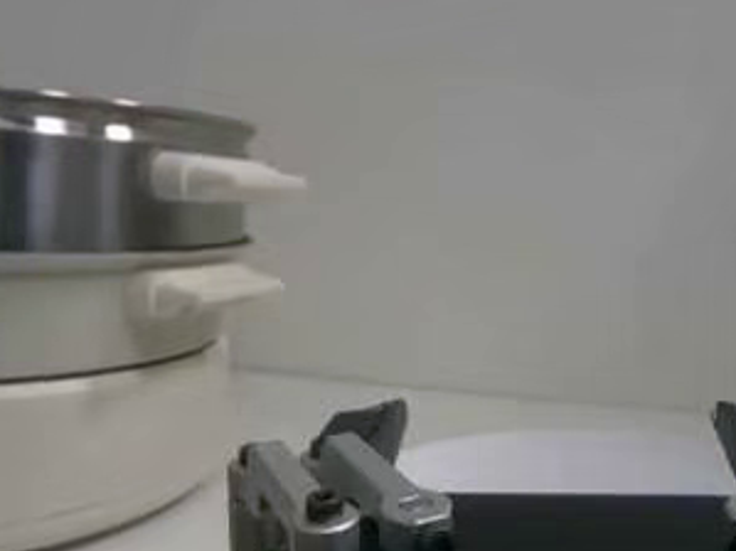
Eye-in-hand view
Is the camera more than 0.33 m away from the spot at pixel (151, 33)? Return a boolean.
true

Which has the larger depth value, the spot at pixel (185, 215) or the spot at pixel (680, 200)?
spot at pixel (680, 200)

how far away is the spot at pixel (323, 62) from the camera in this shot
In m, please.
0.769

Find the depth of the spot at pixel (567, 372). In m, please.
0.749

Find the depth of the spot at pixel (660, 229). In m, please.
0.712

